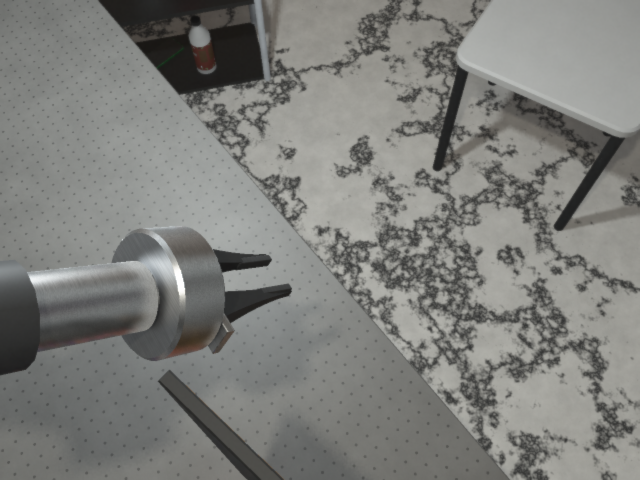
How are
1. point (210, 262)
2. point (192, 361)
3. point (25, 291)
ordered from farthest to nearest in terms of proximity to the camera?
point (192, 361) → point (210, 262) → point (25, 291)

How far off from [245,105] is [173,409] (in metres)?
1.38

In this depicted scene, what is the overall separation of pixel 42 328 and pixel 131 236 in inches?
3.40

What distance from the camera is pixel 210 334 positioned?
1.261 feet

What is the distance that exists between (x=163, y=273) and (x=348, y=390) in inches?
18.11

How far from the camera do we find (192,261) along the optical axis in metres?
0.37

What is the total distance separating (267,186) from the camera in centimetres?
186.3

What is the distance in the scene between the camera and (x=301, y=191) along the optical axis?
6.081ft

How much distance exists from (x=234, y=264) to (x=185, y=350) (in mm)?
85

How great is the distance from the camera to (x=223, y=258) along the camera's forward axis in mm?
441

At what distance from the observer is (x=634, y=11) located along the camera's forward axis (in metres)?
1.53

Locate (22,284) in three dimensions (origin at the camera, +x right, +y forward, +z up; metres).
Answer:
(-0.144, 0.310, -0.022)

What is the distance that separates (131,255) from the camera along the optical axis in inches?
15.34

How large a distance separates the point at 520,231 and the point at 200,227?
1.15 metres

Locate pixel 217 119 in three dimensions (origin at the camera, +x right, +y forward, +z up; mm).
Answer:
(-317, 1978, 373)

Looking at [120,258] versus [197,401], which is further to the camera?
[120,258]

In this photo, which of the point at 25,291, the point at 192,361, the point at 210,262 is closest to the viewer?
the point at 25,291

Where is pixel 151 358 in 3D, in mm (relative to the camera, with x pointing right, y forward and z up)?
(-101, 384, -71)

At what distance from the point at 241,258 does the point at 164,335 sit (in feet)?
0.33

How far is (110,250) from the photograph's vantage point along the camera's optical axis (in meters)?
0.87

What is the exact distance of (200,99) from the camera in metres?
2.02

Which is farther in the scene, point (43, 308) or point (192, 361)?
point (192, 361)
